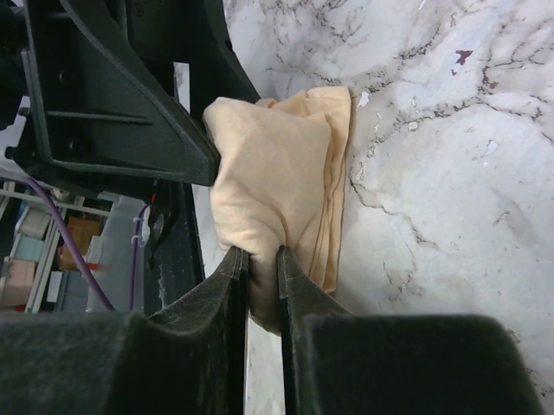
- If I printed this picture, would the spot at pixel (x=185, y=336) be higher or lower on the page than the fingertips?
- lower
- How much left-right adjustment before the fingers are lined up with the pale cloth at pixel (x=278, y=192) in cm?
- right by 0.5 cm
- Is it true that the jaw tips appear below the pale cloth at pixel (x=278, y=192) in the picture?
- yes
